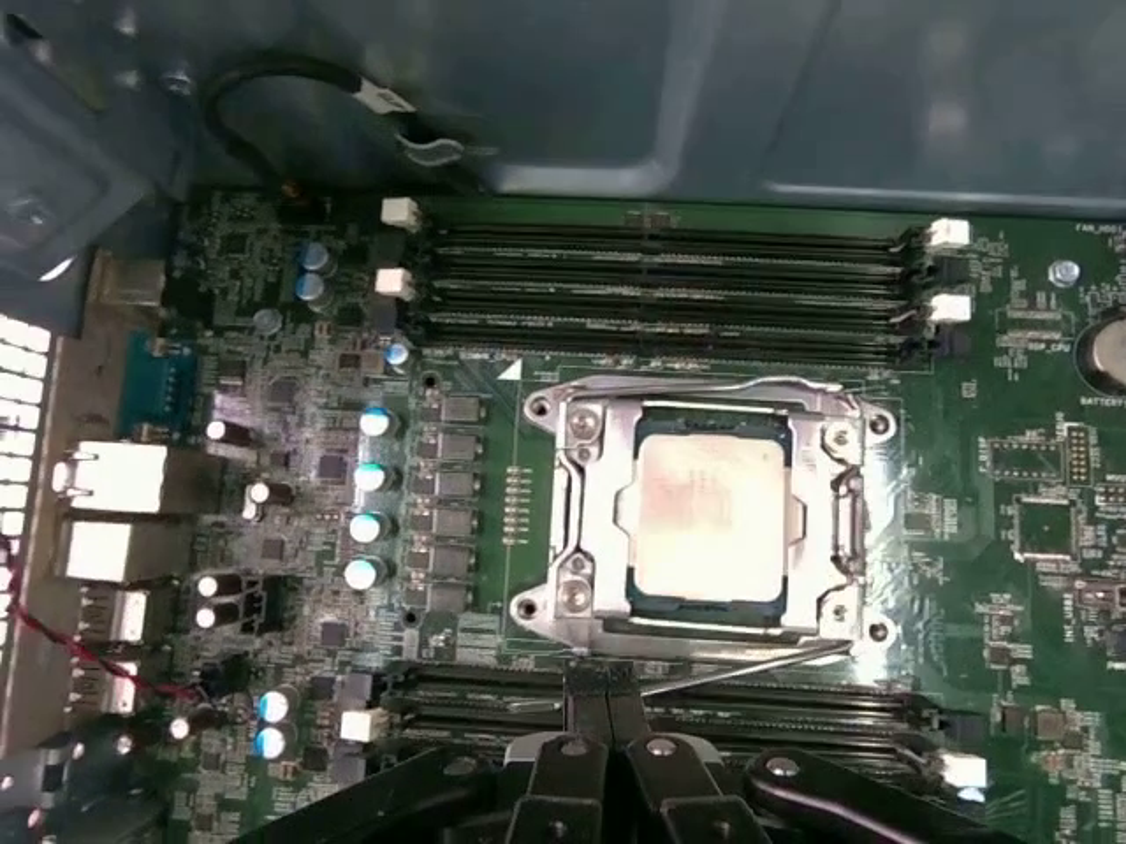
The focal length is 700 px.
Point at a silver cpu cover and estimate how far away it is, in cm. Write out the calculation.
Pixel: (709, 517)
Endpoints: (553, 506), (863, 528)
Apparent span = √((863 - 553)² + (528 - 506)²) = 311 px
True span ≈ 8.3 cm
Distance from the camera = focal length · true span / apparent span = 700 · 8.3 / 311 = 18.7 cm
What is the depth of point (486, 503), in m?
0.194
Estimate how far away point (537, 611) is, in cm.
18.8
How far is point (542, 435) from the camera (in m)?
0.196
